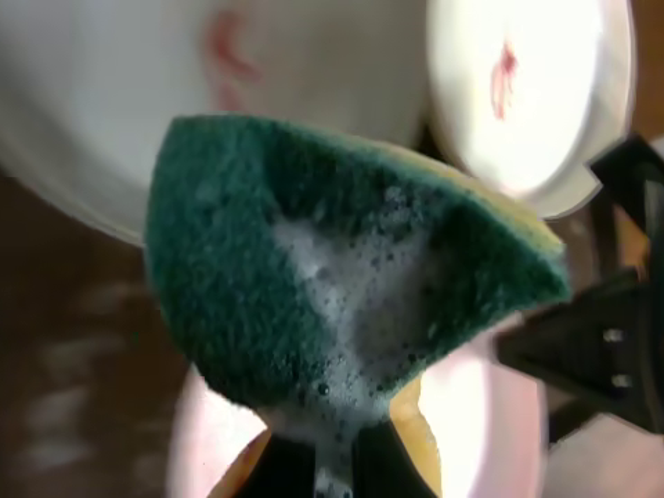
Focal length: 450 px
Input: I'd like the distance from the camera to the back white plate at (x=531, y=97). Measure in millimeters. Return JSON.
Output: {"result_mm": 284}
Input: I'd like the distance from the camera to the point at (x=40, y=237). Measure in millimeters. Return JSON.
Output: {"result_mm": 158}
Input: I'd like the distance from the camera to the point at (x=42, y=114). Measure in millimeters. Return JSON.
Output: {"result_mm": 158}
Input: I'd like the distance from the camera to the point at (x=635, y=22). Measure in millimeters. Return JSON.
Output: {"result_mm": 381}
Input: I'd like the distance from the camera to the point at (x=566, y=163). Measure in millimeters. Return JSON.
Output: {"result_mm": 302}
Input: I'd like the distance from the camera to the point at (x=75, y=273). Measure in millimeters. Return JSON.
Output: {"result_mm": 163}
